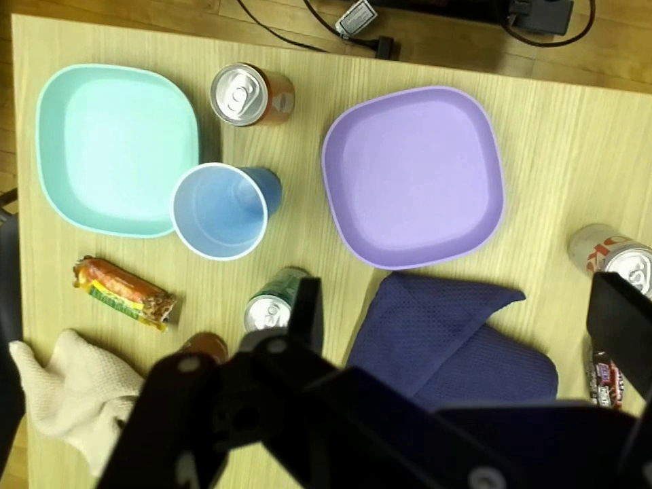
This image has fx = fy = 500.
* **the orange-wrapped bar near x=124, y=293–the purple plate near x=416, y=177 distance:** 0.366 metres
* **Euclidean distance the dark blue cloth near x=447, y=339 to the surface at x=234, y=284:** 0.259 metres
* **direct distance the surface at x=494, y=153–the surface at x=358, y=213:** 0.160 metres
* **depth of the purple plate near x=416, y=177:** 0.541 metres
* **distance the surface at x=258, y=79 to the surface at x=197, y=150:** 0.135 metres
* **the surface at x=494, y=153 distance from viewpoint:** 0.499 metres
